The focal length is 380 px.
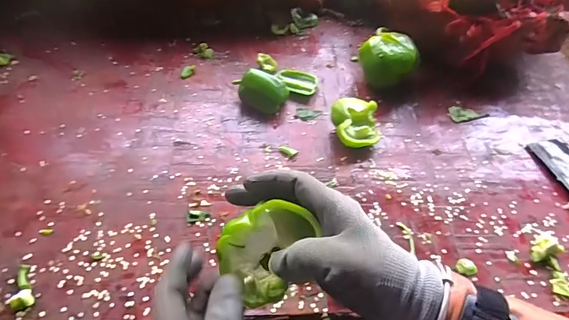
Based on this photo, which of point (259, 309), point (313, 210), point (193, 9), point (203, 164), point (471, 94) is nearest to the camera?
point (313, 210)

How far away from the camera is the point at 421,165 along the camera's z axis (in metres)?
0.547

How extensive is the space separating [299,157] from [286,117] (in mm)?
80

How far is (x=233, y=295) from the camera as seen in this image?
0.876ft

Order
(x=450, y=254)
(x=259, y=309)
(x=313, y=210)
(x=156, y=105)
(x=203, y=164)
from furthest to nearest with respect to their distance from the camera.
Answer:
1. (x=156, y=105)
2. (x=203, y=164)
3. (x=450, y=254)
4. (x=259, y=309)
5. (x=313, y=210)

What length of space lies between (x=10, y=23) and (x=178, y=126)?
0.421 metres

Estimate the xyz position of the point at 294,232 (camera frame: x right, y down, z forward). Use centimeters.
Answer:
(0.8, 5.6, 29.3)

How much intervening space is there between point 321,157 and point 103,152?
0.309 metres

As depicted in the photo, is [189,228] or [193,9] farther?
[193,9]

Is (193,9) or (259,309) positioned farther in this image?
(193,9)

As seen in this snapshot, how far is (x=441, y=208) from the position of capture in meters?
0.505

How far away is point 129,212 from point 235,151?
0.163 metres

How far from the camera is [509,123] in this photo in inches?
24.34

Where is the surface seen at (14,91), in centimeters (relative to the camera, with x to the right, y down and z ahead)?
(-42.1, -10.7, 58.9)

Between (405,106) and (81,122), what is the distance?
505 mm

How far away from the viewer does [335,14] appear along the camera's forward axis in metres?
0.767

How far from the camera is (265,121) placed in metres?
0.584

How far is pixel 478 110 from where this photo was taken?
646 mm

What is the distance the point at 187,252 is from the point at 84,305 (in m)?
0.189

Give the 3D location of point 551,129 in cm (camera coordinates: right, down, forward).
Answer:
(43.5, -4.9, 61.5)

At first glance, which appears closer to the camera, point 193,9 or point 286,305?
point 286,305

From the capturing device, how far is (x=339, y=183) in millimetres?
523

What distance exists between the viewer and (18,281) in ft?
1.346
